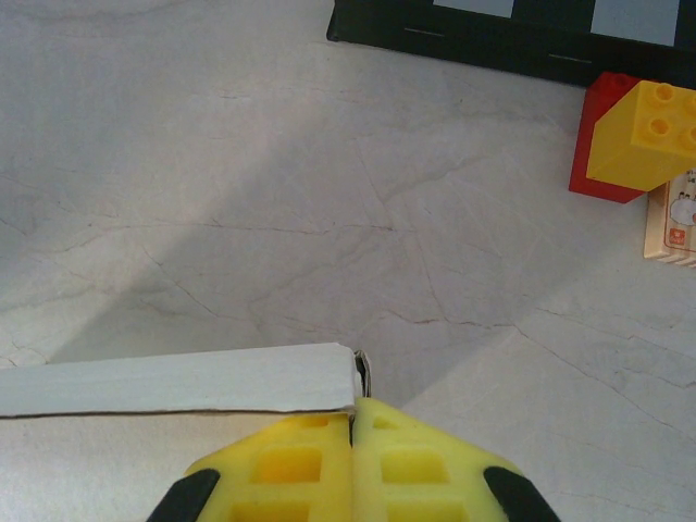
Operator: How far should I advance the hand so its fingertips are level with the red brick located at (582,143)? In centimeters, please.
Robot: 17 cm
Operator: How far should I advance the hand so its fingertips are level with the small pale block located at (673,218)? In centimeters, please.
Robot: 14 cm
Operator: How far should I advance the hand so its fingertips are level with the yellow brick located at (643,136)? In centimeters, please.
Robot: 12 cm
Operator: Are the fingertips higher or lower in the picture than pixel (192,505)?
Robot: Higher
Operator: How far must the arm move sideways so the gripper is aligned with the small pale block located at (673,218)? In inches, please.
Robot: Right by 7 in
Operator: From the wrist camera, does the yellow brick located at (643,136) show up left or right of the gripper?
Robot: Right
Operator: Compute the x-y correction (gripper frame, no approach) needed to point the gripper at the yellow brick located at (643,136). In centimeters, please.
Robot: Right by 13 cm / up by 4 cm
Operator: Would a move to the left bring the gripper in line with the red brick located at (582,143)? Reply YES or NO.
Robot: NO
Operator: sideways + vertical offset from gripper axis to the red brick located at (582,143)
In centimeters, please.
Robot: Right by 13 cm / up by 3 cm
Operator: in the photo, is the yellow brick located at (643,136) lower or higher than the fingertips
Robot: Higher
